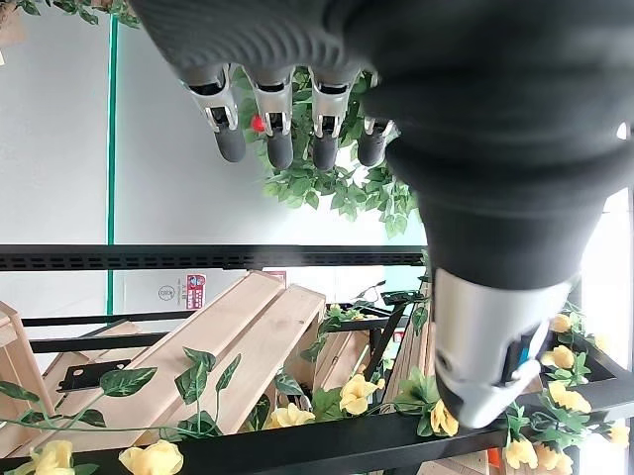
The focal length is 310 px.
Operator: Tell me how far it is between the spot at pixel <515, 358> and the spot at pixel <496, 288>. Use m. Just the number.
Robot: 0.023
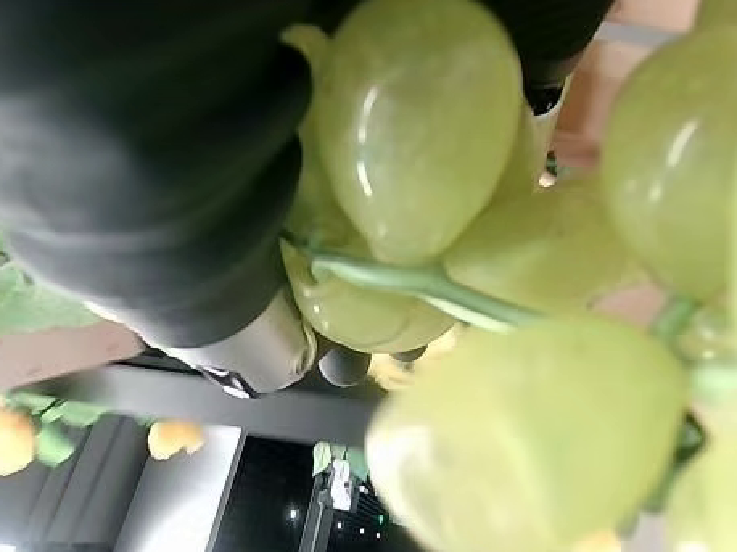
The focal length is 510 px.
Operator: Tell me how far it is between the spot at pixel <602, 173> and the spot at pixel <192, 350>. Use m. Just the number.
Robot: 0.069
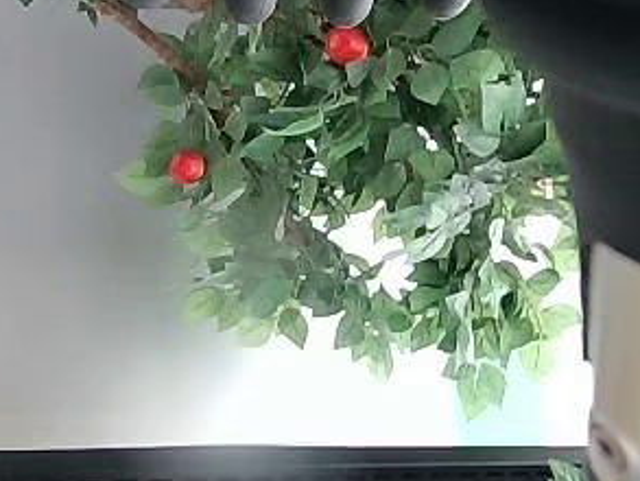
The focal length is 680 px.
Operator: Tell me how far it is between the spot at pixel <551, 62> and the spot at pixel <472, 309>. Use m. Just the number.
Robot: 0.820
